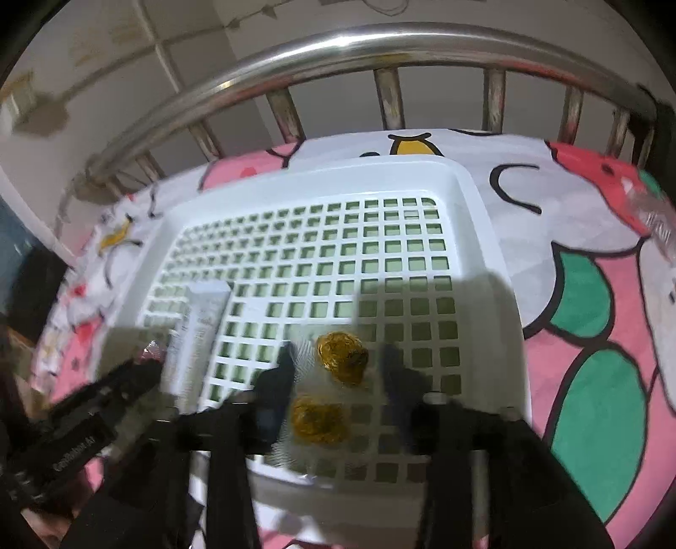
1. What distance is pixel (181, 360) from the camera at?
It's roughly 152 mm from the lens.
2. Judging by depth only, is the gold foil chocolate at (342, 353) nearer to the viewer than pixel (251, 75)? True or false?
True.
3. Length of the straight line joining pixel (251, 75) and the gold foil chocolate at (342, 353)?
Close to 319 mm.
